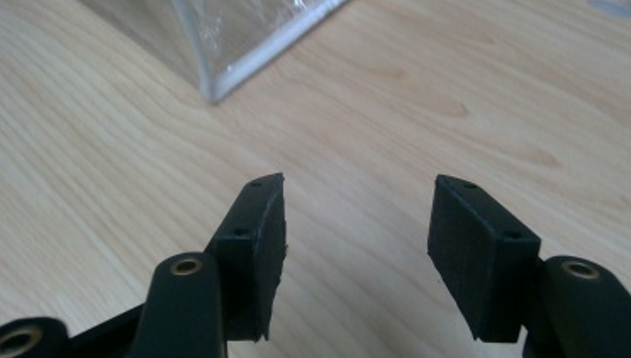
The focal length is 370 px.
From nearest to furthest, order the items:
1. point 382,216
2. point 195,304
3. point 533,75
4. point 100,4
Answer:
point 195,304 < point 382,216 < point 533,75 < point 100,4

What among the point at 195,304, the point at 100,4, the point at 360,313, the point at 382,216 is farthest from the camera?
the point at 100,4

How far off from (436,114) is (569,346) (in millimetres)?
155

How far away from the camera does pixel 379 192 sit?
170mm

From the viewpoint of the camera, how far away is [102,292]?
14.6 centimetres

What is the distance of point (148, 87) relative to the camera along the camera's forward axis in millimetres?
207

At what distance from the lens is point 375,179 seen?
0.571ft

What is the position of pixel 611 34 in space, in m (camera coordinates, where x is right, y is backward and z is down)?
(0.188, -0.231, -0.092)

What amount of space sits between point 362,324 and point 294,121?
10.5 cm

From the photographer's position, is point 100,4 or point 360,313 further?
point 100,4

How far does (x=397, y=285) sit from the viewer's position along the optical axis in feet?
0.483

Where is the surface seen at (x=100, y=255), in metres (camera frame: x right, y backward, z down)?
(-0.090, -0.154, 0.032)

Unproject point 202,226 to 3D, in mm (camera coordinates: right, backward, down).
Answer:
(-49, -161, 21)

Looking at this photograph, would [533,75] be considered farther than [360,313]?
Yes

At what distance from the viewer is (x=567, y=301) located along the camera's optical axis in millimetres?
59

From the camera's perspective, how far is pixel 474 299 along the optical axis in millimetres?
80

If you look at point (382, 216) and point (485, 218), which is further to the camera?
point (382, 216)

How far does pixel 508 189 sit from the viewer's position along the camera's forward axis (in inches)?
6.74

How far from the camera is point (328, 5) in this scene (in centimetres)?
24.5

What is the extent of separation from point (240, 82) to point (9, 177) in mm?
120

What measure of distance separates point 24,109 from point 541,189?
26.7 cm

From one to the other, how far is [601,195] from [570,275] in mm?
136

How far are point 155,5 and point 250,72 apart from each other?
3.67 inches
